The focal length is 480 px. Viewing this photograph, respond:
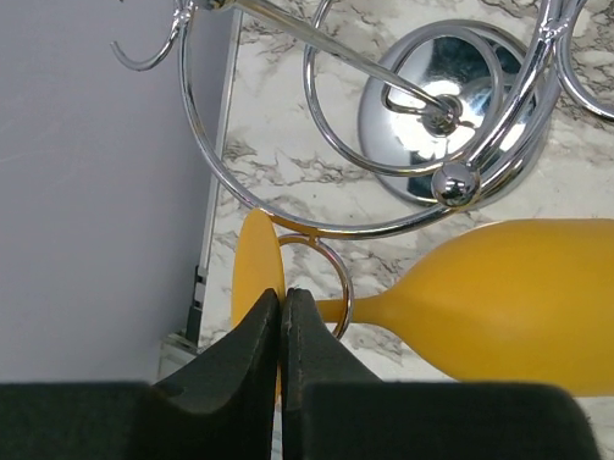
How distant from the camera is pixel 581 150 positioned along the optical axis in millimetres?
339

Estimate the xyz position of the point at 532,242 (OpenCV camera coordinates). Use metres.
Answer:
(0.085, 0.005, 0.180)

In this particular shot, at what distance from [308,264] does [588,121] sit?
0.836 ft

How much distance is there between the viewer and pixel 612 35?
1.070 feet

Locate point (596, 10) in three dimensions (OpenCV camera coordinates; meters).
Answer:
(0.200, -0.152, 0.330)

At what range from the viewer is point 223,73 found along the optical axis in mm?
512

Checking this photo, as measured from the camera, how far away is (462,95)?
0.358m

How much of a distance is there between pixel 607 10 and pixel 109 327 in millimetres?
498

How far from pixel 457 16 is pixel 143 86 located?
27.9 centimetres

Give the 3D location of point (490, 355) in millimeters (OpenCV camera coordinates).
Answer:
(67, 46, 173)

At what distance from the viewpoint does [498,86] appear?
34.8cm

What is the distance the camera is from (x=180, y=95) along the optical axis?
48.1 centimetres

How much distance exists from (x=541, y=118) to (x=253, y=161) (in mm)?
347

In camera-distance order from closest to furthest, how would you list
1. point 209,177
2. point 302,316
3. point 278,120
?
point 302,316 → point 278,120 → point 209,177

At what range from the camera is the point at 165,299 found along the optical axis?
53.8 cm

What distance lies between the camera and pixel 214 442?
46 millimetres

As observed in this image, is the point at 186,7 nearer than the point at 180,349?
Yes

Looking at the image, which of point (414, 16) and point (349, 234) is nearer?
point (349, 234)

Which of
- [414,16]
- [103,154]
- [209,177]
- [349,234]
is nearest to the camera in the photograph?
[349,234]

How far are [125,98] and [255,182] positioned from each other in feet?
0.461

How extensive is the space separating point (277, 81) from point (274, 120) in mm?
36

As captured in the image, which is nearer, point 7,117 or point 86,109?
point 7,117

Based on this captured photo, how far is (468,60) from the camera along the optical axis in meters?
0.357
